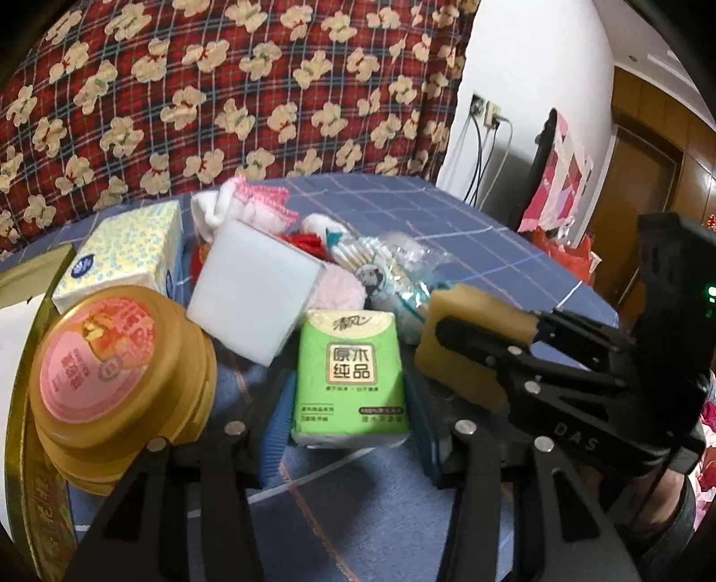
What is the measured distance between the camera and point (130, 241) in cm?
14.8

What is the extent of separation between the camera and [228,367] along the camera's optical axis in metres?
0.152

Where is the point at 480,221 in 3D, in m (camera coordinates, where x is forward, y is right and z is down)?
(0.454, 0.245, -0.159)

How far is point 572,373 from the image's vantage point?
8.8 cm

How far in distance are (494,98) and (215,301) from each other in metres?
0.980

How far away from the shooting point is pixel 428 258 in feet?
0.897

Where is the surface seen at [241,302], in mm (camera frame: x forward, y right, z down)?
(119, -50, -2)

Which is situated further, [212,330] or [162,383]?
[212,330]

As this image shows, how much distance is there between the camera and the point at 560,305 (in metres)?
0.283

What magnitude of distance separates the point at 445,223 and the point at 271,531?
439mm

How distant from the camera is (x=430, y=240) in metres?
0.345

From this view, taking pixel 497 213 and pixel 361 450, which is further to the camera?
pixel 497 213

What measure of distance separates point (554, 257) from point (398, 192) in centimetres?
66.6

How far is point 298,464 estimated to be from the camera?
11.7 cm

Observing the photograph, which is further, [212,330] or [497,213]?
[497,213]

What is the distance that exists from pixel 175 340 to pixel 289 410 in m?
0.058

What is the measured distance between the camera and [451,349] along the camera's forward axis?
0.143m
